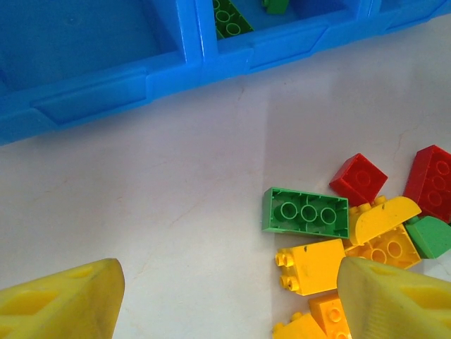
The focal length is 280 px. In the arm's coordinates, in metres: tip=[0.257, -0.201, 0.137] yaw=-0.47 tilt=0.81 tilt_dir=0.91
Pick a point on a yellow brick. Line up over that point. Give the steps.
Yellow brick: pixel (309, 266)
Where the gripper would land: (199, 269)
Gap right in the picture: about 0.072 m
Gap up in the picture: about 0.002 m
Picture right, in the arm's axes = (cos(yaw), sin(yaw)) = (cos(-0.47), sin(-0.47)) = (0.892, -0.453)
Picture up, in the arm's axes = (-sin(yaw), cos(yaw)) = (0.453, 0.892)
Move = gap right * picture right + gap up * picture up = 0.072 * (0.892, -0.453) + 0.002 * (0.453, 0.892) = (0.065, -0.031) m
New position = tip + move = (0.257, -0.201) + (0.065, -0.031) = (0.322, -0.232) m
Length of the move = sqrt(0.065^2 + (-0.031)^2) = 0.072 m
Already lined up (within 0.02 m)? 0.072 >= 0.02, so no
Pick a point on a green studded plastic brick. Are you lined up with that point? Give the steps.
Green studded plastic brick: pixel (294, 212)
Where the gripper would land: (199, 269)
Gap right in the picture: about 0.070 m
Gap up in the picture: about 0.041 m
Picture right, in the arm's axes = (cos(yaw), sin(yaw)) = (cos(-0.47), sin(-0.47)) = (0.892, -0.453)
Picture up, in the arm's axes = (-sin(yaw), cos(yaw)) = (0.453, 0.892)
Move = gap right * picture right + gap up * picture up = 0.070 * (0.892, -0.453) + 0.041 * (0.453, 0.892) = (0.081, 0.005) m
New position = tip + move = (0.257, -0.201) + (0.081, 0.005) = (0.338, -0.196) m
Length of the move = sqrt(0.081^2 + 0.005^2) = 0.081 m
Lined up (within 0.02 m)? 0.081 >= 0.02, so no
